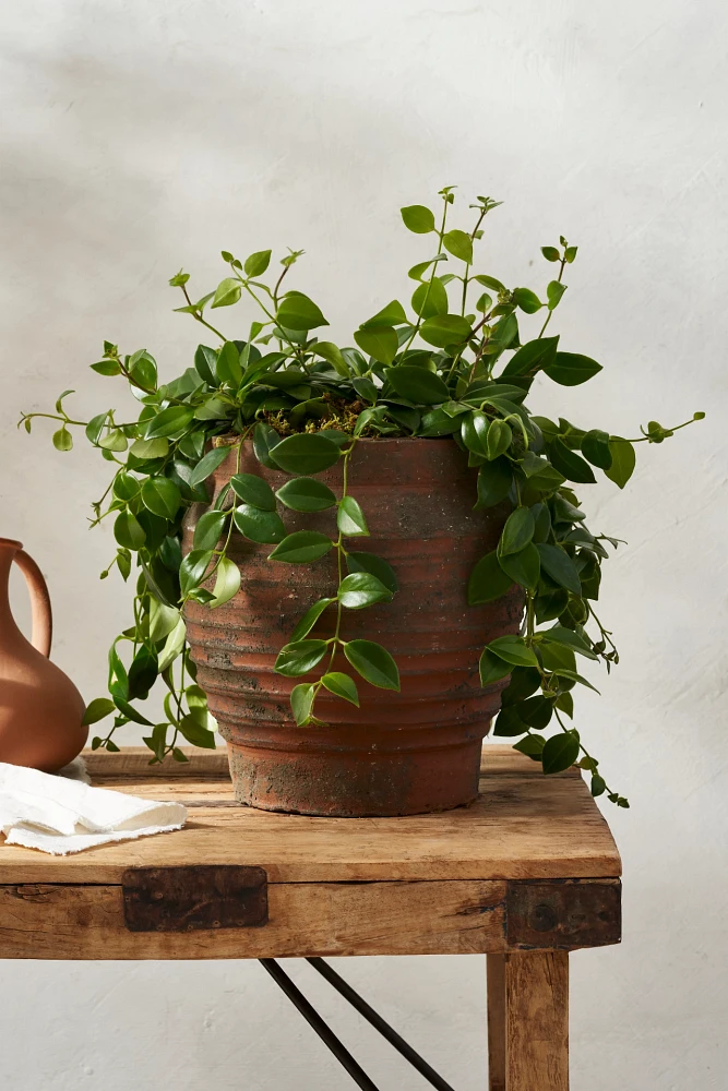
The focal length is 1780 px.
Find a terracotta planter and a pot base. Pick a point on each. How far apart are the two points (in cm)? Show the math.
Terracotta planter: at (413, 628), depth ≈ 140.0 cm
Pot base: at (357, 780), depth ≈ 144.3 cm
Offset across the image ≈ 13.3 cm
Depth offset = 144.3 - 140.0 = 4.3 cm
Straight-line distance = sqrt(offset across the image^2 + depth offset^2) = sqrt(13.3^2 + 4.3^2) = 14.0 cm
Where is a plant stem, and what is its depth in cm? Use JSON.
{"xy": [431, 279], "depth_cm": 144.8}
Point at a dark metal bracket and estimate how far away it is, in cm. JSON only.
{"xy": [194, 898], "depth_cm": 131.6}
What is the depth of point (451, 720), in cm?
144.0
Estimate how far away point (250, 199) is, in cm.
226.4
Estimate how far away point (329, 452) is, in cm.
137.1
